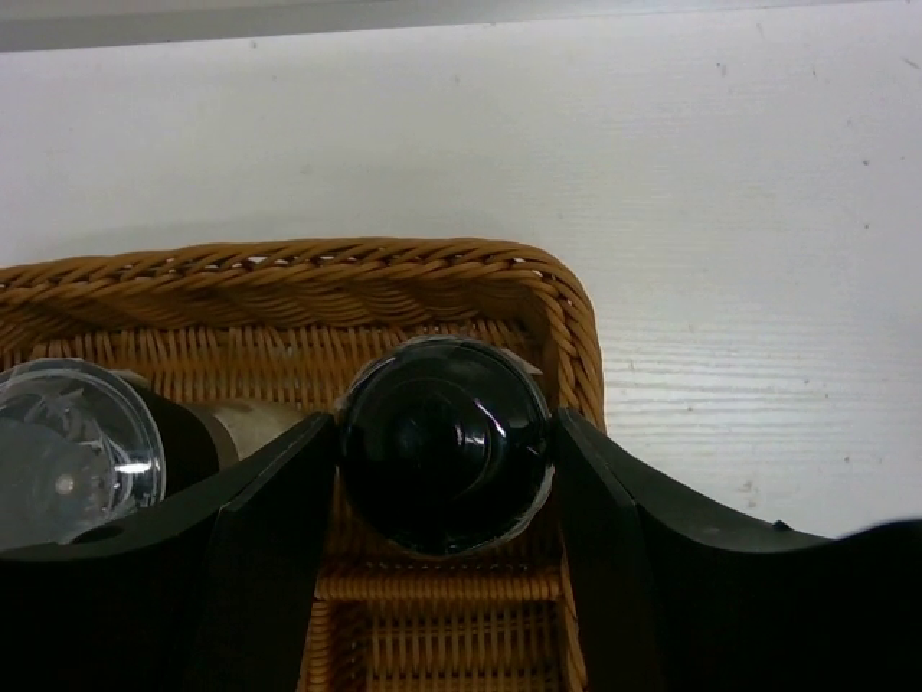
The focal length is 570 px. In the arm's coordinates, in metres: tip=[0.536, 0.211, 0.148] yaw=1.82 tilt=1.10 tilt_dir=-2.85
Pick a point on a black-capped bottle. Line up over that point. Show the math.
Black-capped bottle: at (445, 434)
Where the gripper would land: (444, 424)
Error right in the picture ~ 0.003 m
Error up in the picture ~ -0.005 m
Picture right, in the arm's axes = (cos(yaw), sin(yaw)) = (cos(1.82), sin(1.82)) = (-0.247, 0.969)
Picture up, in the arm's axes = (-sin(yaw), cos(yaw)) = (-0.969, -0.247)
Move = error right * picture right + error up * picture up = 0.003 * (-0.247, 0.969) + (-0.005) * (-0.969, -0.247) = (0.004, 0.004) m
New position = tip + move = (0.536, 0.211) + (0.004, 0.004) = (0.540, 0.215) m
Length of the move = sqrt(0.004**2 + 0.004**2) = 0.006 m
Lined up before the move (within 0.02 m)? 0.006 < 0.02, so yes
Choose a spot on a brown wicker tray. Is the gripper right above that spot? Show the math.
Brown wicker tray: at (359, 267)
Where the gripper would land: (444, 424)
Error right in the picture ~ -0.041 m
Error up in the picture ~ 0.067 m
Picture right, in the arm's axes = (cos(yaw), sin(yaw)) = (cos(1.82), sin(1.82)) = (-0.247, 0.969)
Picture up, in the arm's axes = (-sin(yaw), cos(yaw)) = (-0.969, -0.247)
Move = error right * picture right + error up * picture up = -0.041 * (-0.247, 0.969) + 0.067 * (-0.969, -0.247) = (-0.055, -0.056) m
New position = tip + move = (0.536, 0.211) + (-0.055, -0.056) = (0.481, 0.155) m
Length of the move = sqrt((-0.055)**2 + (-0.056)**2) = 0.078 m
Lined up (within 0.02 m)? 0.078 >= 0.02, so no
